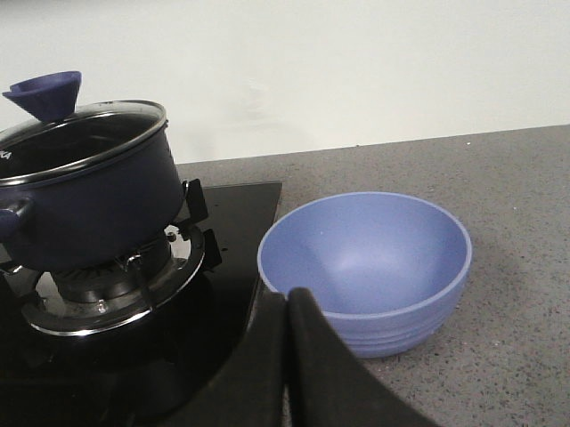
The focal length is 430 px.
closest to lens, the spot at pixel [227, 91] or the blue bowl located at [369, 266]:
The blue bowl located at [369, 266].
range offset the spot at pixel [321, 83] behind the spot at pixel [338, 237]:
23.2 centimeters.
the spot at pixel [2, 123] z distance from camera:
64.4 centimeters.
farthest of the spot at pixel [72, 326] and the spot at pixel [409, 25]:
The spot at pixel [409, 25].
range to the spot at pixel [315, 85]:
61.3 centimeters.
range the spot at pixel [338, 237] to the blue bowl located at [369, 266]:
3.5 centimeters.
